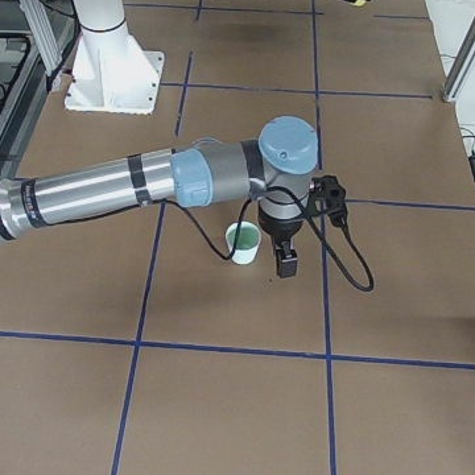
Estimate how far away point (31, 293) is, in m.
1.089
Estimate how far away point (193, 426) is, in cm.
93.1
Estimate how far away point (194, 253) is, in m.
1.148
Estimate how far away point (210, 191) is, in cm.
62.9
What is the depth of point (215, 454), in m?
0.906
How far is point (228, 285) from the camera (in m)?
1.101
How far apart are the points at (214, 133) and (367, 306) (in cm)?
62.2
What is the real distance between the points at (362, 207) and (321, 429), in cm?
54.1
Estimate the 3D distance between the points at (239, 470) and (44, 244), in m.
0.661
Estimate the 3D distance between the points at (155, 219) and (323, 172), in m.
0.460
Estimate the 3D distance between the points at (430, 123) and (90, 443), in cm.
118.4
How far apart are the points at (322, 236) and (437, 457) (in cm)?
50.4
